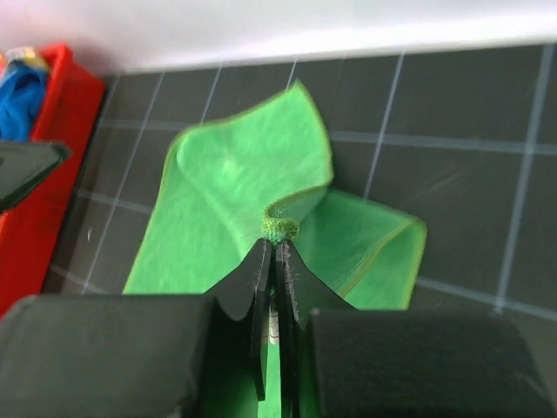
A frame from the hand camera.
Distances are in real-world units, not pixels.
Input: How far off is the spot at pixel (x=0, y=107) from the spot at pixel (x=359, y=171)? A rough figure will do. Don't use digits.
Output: Forty-six centimetres.
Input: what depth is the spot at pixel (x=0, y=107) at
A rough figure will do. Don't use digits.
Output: Forty-four centimetres.
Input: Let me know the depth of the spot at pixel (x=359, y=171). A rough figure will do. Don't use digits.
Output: Twenty-nine centimetres.
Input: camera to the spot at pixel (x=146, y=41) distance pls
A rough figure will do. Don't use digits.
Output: Forty-three centimetres.
